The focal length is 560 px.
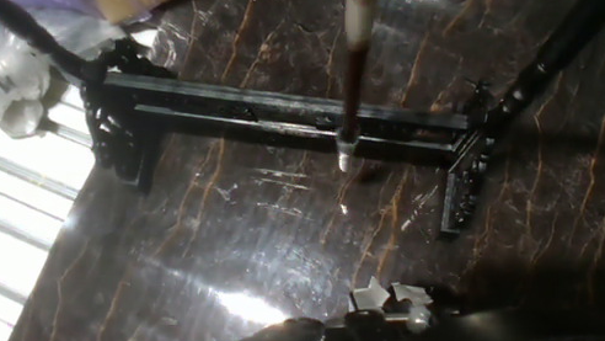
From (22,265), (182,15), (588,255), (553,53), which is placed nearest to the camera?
(553,53)

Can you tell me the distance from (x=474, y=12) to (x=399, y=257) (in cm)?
20.7

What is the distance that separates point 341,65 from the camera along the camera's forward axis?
1.497 ft

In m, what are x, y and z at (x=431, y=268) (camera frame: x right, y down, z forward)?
(0.095, 0.073, 0.415)

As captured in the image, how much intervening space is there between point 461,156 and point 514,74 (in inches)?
4.96

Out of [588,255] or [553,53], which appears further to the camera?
[588,255]

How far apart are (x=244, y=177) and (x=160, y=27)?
15.3cm

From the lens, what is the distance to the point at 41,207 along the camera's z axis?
0.45 metres

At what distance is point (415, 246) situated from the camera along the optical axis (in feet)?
1.38

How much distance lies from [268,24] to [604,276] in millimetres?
322

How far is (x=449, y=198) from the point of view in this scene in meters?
0.40

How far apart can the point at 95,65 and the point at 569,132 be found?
0.34 m

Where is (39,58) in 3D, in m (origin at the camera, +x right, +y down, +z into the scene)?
(-0.207, -0.088, 0.438)

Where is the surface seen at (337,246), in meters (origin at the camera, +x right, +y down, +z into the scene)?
(0.027, 0.058, 0.424)

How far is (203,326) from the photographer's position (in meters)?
0.42

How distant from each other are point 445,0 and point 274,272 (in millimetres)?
259

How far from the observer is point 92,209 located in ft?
1.46

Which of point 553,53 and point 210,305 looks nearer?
point 553,53

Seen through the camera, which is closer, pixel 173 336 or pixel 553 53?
pixel 553 53

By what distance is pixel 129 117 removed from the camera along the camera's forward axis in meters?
0.39

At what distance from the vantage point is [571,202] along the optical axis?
0.42 m

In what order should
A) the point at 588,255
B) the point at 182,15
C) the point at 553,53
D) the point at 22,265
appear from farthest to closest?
the point at 182,15 → the point at 22,265 → the point at 588,255 → the point at 553,53

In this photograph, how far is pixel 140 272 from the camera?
1.415 ft
